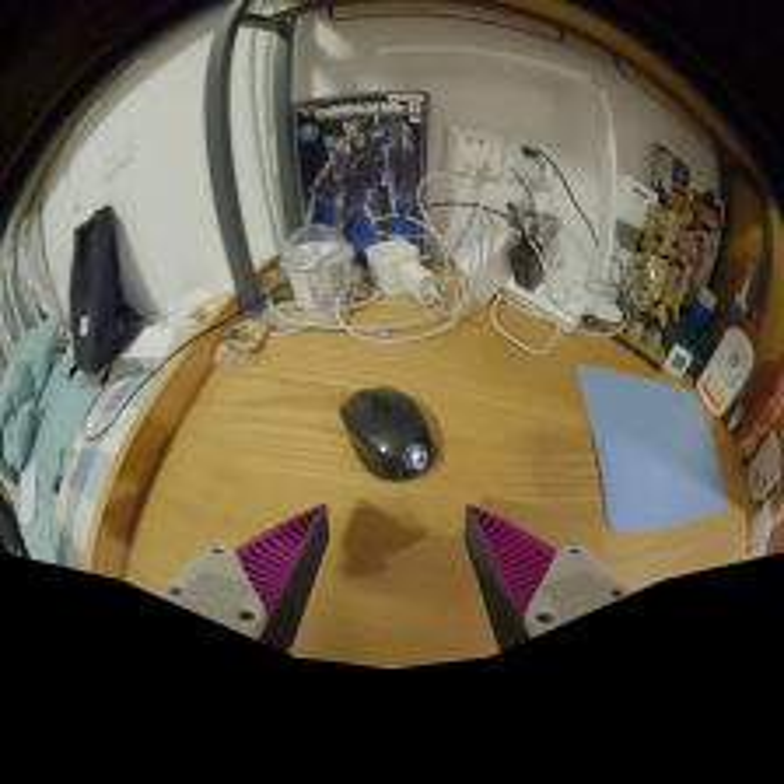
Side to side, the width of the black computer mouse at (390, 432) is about 5.9 centimetres.
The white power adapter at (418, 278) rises 4.8 centimetres from the tabletop.
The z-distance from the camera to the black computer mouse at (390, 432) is 23.7 centimetres.
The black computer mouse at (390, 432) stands 3.4 centimetres high.
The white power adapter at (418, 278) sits 37.7 centimetres from the camera.
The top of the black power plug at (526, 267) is 10.5 centimetres above the tabletop.
